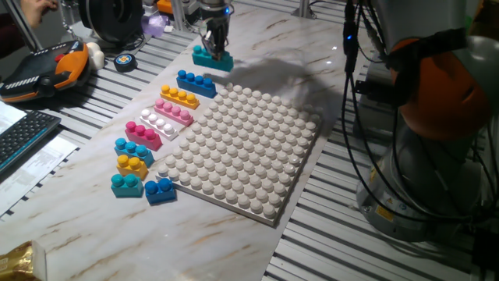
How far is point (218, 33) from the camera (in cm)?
99.2
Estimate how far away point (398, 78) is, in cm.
52.3
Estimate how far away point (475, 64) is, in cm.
47.4
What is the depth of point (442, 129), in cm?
49.7
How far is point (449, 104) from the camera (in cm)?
48.1
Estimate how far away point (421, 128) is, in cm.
51.5
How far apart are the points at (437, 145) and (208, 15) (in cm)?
65.7
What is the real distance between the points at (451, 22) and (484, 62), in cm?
7.0
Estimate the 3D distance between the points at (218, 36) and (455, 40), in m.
0.654
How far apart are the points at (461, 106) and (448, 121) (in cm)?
2.5
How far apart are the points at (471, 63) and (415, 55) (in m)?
0.068
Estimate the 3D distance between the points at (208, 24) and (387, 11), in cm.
55.2
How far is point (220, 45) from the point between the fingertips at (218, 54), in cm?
2.6
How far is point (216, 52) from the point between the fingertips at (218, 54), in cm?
3.7
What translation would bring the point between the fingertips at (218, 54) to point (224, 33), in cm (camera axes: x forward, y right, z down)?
-5.3, 2.0, -4.8
